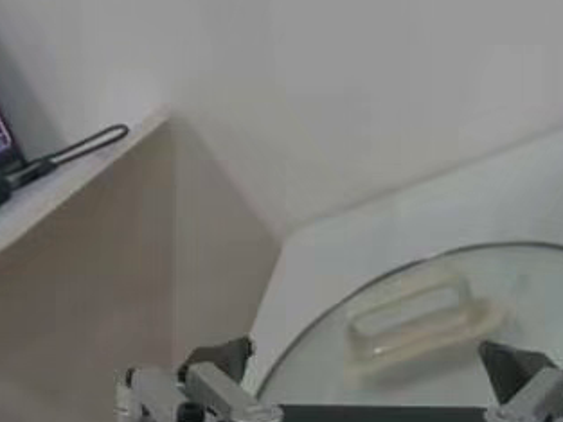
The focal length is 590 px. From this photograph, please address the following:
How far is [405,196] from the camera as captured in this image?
66.4cm

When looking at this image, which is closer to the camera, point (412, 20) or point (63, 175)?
point (63, 175)

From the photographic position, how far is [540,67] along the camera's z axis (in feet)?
1.981

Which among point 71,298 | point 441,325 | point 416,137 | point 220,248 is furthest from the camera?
point 71,298

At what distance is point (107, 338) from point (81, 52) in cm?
40.6

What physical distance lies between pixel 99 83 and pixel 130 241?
0.209m

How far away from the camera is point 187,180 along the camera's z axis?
0.751 m

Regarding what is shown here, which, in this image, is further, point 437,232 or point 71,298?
point 71,298

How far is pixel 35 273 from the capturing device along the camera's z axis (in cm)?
85.6

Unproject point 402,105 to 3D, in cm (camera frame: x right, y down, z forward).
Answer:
(13.6, -11.9, 65.4)

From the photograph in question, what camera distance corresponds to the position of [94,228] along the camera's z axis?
808 mm

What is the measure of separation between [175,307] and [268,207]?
21.4 centimetres

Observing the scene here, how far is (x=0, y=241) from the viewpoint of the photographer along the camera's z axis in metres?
0.438

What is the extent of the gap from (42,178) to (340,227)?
31.0 cm

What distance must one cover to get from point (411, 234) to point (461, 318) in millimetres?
219

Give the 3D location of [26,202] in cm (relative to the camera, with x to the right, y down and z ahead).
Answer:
(-19.8, -0.7, 48.7)

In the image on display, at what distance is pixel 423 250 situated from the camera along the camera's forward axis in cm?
53.8

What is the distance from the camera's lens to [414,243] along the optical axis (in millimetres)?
560

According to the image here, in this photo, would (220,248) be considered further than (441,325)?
Yes

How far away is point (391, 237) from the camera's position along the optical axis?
1.942 feet

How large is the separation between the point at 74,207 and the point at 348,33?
417 millimetres

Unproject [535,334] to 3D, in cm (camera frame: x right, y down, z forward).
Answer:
(16.5, 8.1, 37.0)

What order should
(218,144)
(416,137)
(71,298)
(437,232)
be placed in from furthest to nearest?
1. (71,298)
2. (218,144)
3. (416,137)
4. (437,232)
